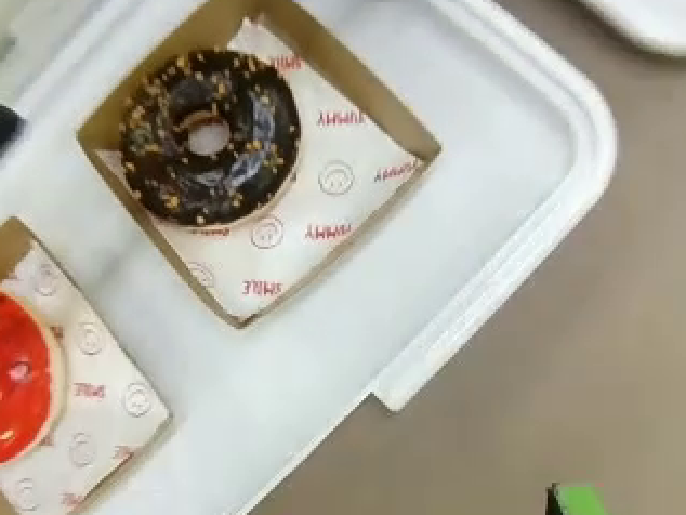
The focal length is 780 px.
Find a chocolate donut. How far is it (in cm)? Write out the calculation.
Position in the image: (198, 191)
Opposite edges: (122, 138), (299, 138)
Apparent size = 299 − 122 = 177 px
Physical size ≈ 8.8 cm
Depth = focal length × physical size / apparent size = 780 × 8.8 / 177 = 38.8 cm
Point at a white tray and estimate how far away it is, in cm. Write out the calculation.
Position in the image: (260, 392)
Opposite edges: (26, 134), (332, 427)
Apparent size = √((332 − 26)² + (427 − 134)²) = 424 px
Physical size ≈ 22.6 cm
Depth = focal length × physical size / apparent size = 780 × 22.6 / 424 = 41.6 cm
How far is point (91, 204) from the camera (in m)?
0.406
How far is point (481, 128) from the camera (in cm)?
38.7
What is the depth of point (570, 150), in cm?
38.4
